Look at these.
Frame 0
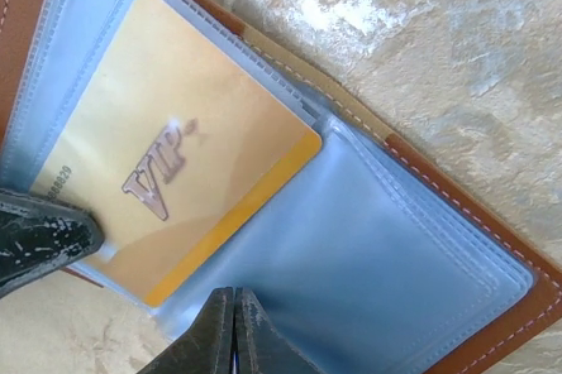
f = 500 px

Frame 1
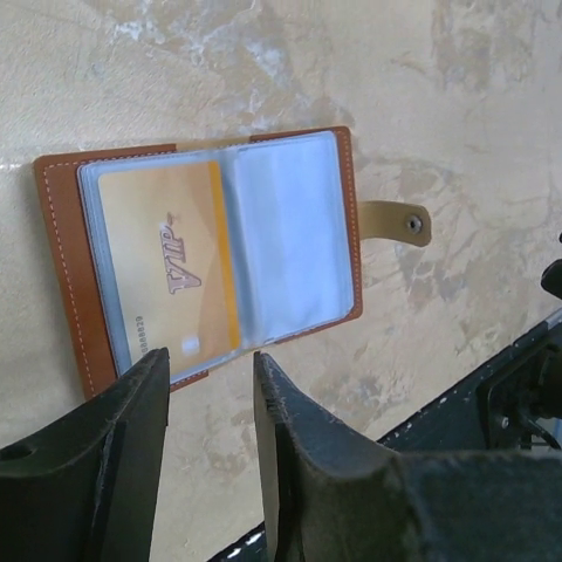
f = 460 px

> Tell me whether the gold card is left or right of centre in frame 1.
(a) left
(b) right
(a)
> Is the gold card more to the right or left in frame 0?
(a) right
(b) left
(b)
